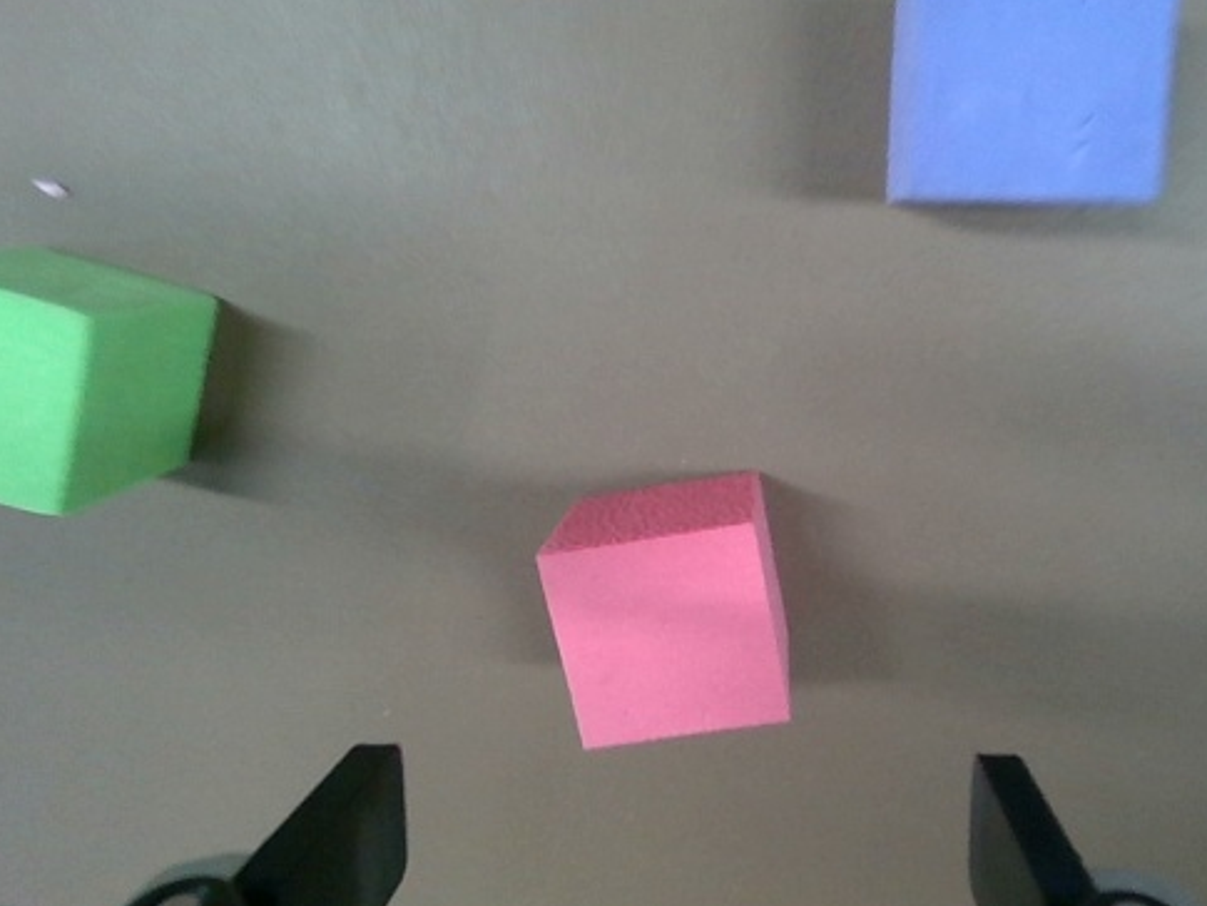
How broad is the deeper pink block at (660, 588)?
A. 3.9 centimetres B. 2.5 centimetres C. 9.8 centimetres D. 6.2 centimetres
D
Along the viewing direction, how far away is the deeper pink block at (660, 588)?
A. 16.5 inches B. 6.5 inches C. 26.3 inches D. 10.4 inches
D
